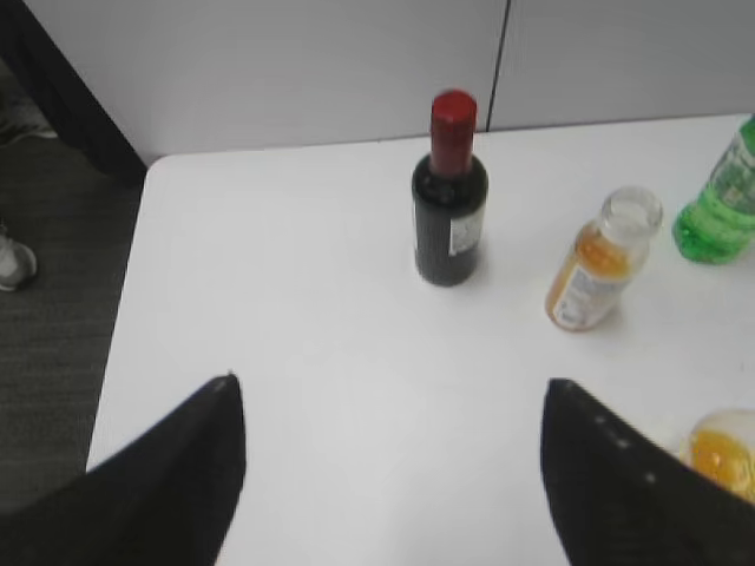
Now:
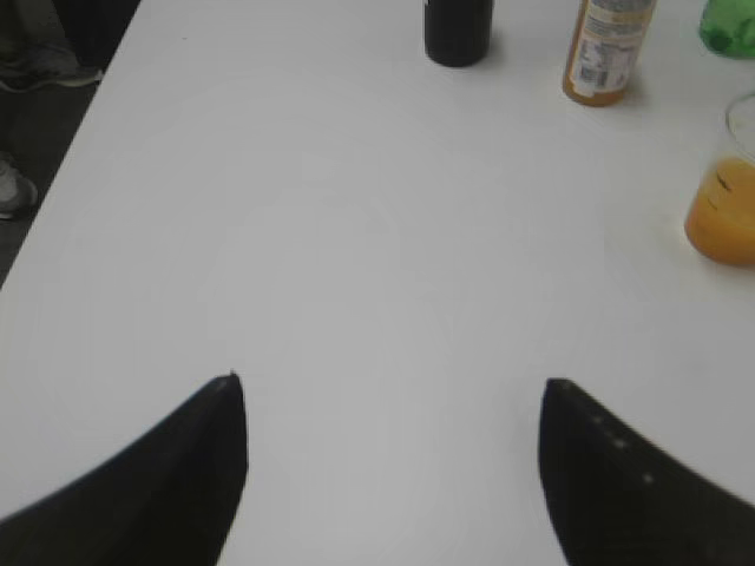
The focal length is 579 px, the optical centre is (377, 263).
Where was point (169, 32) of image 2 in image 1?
[172, 254]
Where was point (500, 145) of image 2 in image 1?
[494, 386]
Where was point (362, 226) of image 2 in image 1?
[380, 494]
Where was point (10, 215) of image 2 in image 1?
[13, 288]
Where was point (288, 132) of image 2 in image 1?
[301, 380]
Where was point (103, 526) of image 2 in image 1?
on the gripper
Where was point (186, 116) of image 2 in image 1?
[205, 364]
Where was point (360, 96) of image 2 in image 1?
[361, 329]
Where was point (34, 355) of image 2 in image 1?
out of view
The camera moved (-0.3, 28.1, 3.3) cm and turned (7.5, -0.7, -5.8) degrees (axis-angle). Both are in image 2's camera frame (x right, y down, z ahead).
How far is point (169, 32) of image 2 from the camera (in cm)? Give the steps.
Same point in image 1: (172, 254)
Lens distortion: small
With the camera's turn undone = (172, 254) rotated by (-7.5, 0.7, 5.8) degrees = (177, 309)
Shift in y = 309 - 32 = 277 px
Pixels from centre = 309 - 263 = 46 px
Depth = (focal length * move down - pixels from centre * move ahead) / shift = (579 * 28.1 - 46 * 3.3) / 277 = (16269.9 - 151.8) / 277 = 16118.1 / 277 = 58.2 cm
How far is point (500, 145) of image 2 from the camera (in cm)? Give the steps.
Same point in image 1: (494, 386)
Lens distortion: small
With the camera's turn undone = (494, 386) rotated by (-7.5, 0.7, 5.8) degrees = (489, 481)
Shift in y = 481 - 145 = 336 px
Pixels from centre = 481 - 263 = 218 px
Depth = (focal length * move down - pixels from centre * move ahead) / shift = (579 * 28.1 - 218 * 3.3) / 336 = (16269.9 - 719.4) / 336 = 15550.5 / 336 = 46.3 cm
